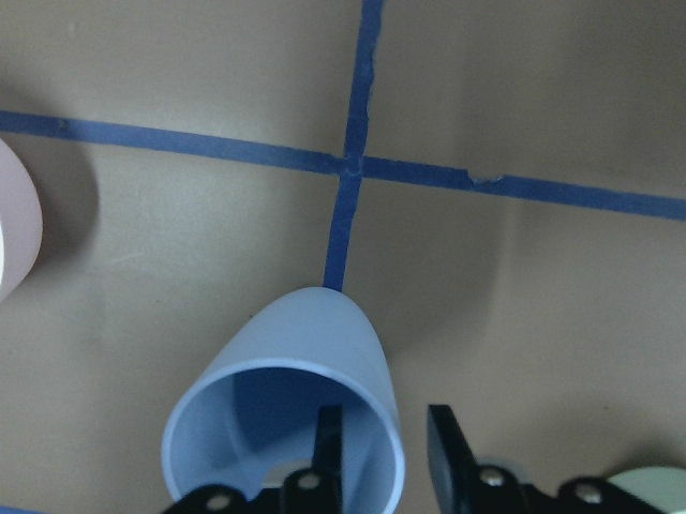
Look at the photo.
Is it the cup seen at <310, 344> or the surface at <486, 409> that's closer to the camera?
cup seen at <310, 344>
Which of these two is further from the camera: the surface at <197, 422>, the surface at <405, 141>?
surface at <405, 141>
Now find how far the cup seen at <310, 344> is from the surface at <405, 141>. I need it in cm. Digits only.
10.5
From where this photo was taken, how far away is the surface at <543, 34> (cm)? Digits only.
20.5
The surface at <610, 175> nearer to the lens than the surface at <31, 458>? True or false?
True.
